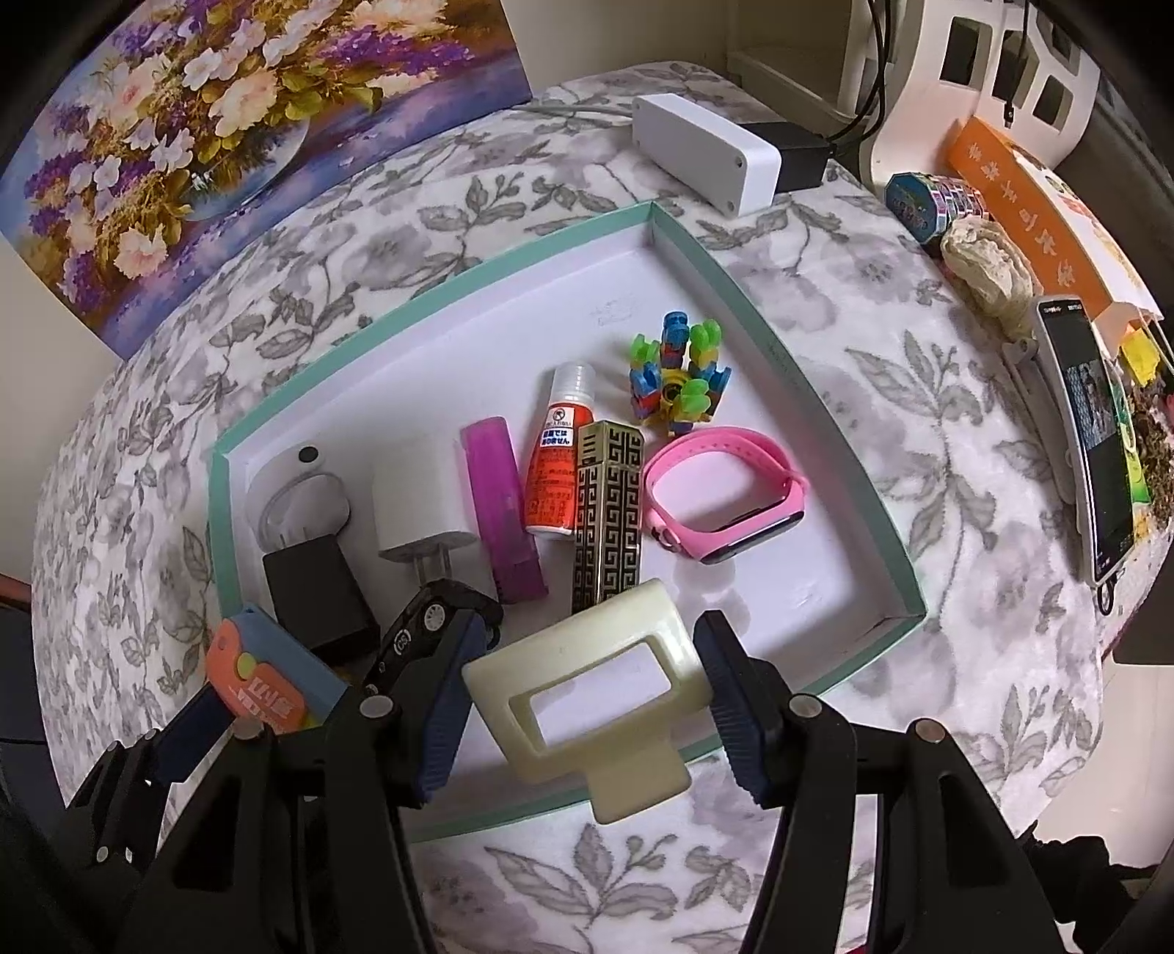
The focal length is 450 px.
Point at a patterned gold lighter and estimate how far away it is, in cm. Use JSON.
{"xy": [610, 507], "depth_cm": 15.5}
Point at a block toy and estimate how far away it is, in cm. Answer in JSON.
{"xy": [679, 379], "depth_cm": 16.6}
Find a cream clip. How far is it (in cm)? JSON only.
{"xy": [595, 701], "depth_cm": 16.5}
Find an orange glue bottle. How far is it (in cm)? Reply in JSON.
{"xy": [558, 470], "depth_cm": 16.9}
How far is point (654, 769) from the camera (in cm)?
8.9
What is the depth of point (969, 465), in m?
0.16
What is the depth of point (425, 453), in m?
0.17
